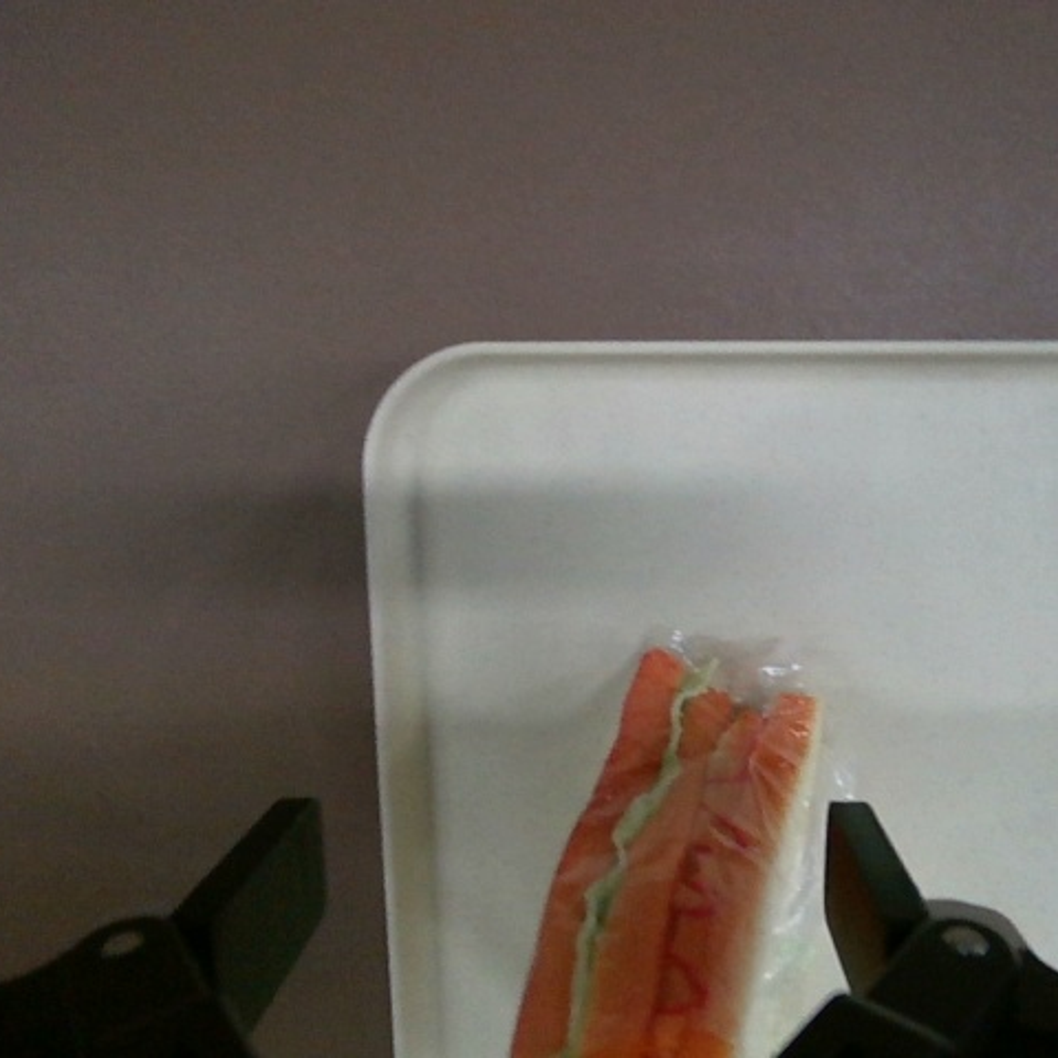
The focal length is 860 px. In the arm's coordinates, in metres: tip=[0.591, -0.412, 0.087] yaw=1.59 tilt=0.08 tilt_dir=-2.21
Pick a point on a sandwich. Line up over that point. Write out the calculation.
Sandwich: pixel (686, 880)
Going straight down, the gripper lands at: (616, 705)
Error right in the image ≈ 0.020 m
Error up in the image ≈ -0.017 m
Image right, in the arm's axes = (cos(yaw), sin(yaw)) = (cos(1.59), sin(1.59)) = (-0.019, 1.000)
Image up, in the arm's axes = (-sin(yaw), cos(yaw)) = (-1.000, -0.019)
Move = error right × image right + error up × image up = 0.020 × (-0.019, 1.000) + (-0.017) × (-1.000, -0.019) = (0.017, 0.020) m
Goal = tip + move = (0.591, -0.412) + (0.017, 0.020) = (0.608, -0.392) m
Distance to move = √(0.017² + 0.020²) = 0.026 m
Already lined up (within 0.02 m)? 0.026 ≥ 0.02, so no
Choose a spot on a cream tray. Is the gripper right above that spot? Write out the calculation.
Cream tray: pixel (1039, 552)
Going straight down, the gripper lands at: (616, 705)
Error right in the image ≈ 0.116 m
Error up in the image ≈ 0.040 m
Image right, in the arm's axes = (cos(yaw), sin(yaw)) = (cos(1.59), sin(1.59)) = (-0.019, 1.000)
Image up, in the arm's axes = (-sin(yaw), cos(yaw)) = (-1.000, -0.019)
Move = error right × image right + error up × image up = 0.116 × (-0.019, 1.000) + 0.040 × (-1.000, -0.019) = (-0.042, 0.115) m
Goal = tip + move = (0.591, -0.412) + (-0.042, 0.115) = (0.549, -0.297) m
Distance to move = √((-0.042)² + 0.115²) = 0.122 m
Lined up (within 0.02 m)? 0.122 ≥ 0.02, so no
